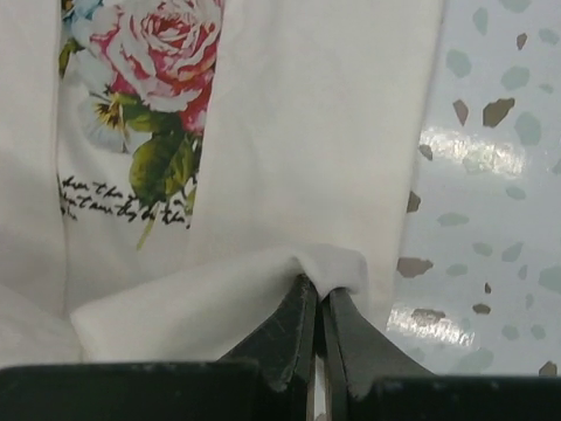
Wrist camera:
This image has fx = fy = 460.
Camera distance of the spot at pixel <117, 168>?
Depth: 0.259 m.
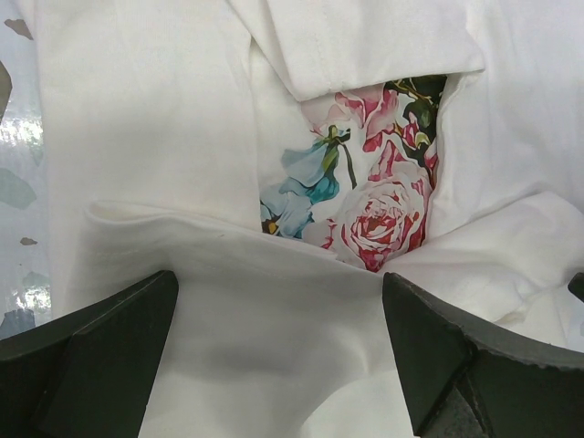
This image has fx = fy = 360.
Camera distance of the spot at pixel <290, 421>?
Depth: 0.174 m.
